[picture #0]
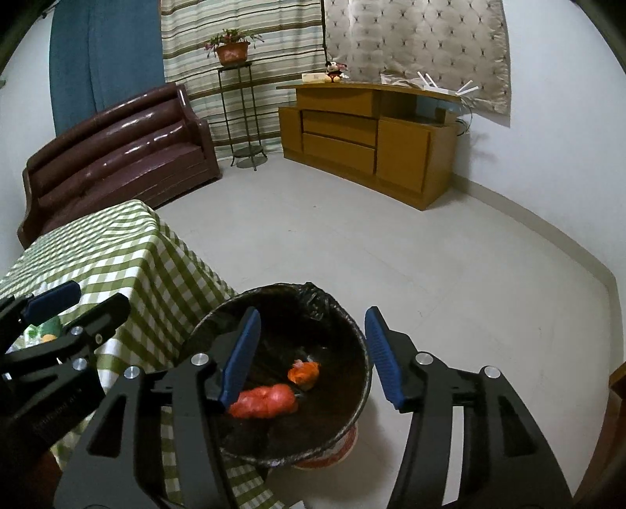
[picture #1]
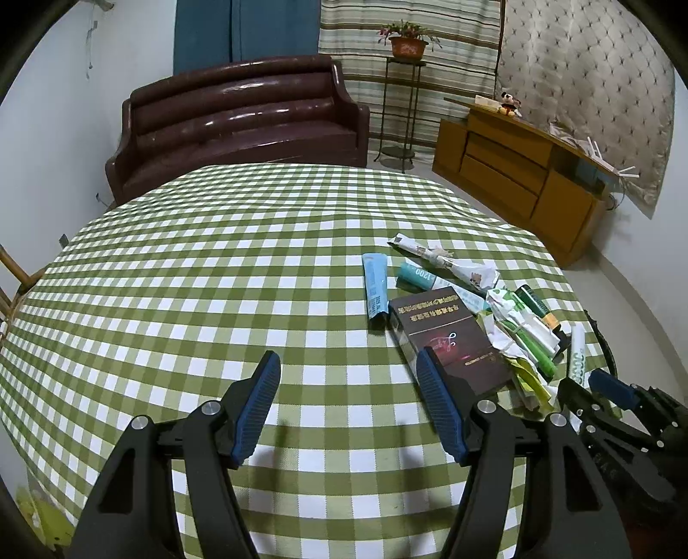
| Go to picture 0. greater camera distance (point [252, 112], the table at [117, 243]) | point [252, 112] |
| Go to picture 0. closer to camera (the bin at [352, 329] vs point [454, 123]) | the bin at [352, 329] |
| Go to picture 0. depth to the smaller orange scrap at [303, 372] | 28.8 centimetres |
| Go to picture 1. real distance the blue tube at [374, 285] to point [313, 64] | 228.9 centimetres |
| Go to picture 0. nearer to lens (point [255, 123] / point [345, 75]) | point [345, 75] |
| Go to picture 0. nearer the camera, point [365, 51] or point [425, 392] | point [425, 392] |
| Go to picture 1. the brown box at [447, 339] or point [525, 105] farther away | point [525, 105] |
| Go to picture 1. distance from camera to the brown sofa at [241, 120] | 153.7 centimetres |
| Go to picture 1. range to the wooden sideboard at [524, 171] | 119.3 centimetres |
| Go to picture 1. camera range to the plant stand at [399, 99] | 168.3 centimetres |
